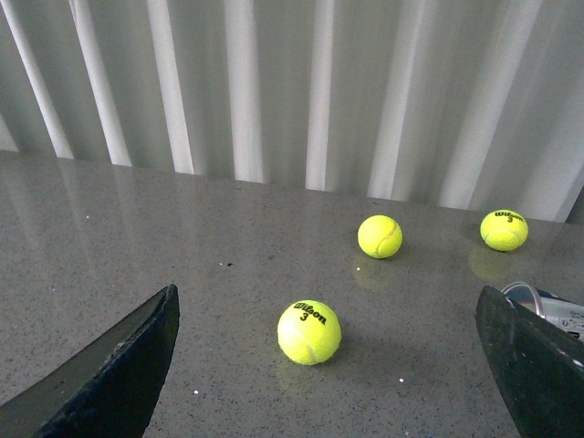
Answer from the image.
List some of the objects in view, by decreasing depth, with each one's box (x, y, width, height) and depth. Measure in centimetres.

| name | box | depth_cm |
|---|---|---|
| yellow tennis ball | [480, 210, 48, 41] | 57.1 |
| yellow tennis ball | [358, 215, 44, 43] | 52.8 |
| yellow tennis ball | [277, 300, 64, 65] | 36.4 |
| clear plastic tennis ball can | [501, 281, 83, 60] | 33.9 |

